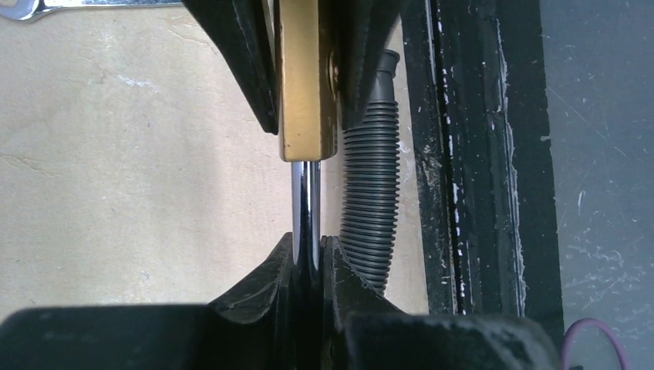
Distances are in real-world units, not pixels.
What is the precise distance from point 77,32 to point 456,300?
0.40m

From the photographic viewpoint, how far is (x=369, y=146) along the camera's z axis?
0.26 metres

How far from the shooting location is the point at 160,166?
264mm

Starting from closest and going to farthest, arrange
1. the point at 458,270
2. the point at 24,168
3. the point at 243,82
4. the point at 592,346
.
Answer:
1. the point at 243,82
2. the point at 24,168
3. the point at 458,270
4. the point at 592,346

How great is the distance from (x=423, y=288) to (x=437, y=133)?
0.15m

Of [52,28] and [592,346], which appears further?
[592,346]

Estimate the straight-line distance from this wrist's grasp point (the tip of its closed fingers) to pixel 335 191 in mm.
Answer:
148

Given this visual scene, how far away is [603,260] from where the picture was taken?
34.7 centimetres

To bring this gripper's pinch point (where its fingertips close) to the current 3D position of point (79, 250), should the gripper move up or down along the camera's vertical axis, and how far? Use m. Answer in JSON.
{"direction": "down", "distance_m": 0.025}

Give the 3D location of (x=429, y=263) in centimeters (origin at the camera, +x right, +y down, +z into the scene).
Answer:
(9.3, 7.3, 31.5)

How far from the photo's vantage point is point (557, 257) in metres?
0.34

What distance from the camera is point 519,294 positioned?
32.5 centimetres

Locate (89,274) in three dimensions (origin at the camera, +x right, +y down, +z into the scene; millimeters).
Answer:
(-185, 68, 252)

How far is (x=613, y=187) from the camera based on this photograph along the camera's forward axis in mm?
352

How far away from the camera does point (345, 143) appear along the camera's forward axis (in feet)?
0.89

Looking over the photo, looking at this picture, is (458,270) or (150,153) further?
(458,270)

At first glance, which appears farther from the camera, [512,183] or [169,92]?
[512,183]

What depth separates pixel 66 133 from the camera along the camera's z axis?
0.822 feet

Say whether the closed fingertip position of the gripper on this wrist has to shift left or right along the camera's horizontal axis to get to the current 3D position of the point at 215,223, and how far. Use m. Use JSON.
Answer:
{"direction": "left", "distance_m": 0.088}

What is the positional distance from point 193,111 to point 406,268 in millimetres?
232

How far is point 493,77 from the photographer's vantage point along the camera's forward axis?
32.4 centimetres

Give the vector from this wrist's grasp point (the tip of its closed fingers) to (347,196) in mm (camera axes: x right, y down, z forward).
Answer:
(20, -16, 122)

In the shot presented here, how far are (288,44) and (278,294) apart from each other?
61 mm

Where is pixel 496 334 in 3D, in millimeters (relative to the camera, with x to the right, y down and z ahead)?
(16, 14, 32)

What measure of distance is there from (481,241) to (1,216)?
396 mm

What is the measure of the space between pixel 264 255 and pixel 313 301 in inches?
8.44

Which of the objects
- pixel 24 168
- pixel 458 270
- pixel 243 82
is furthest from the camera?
pixel 458 270
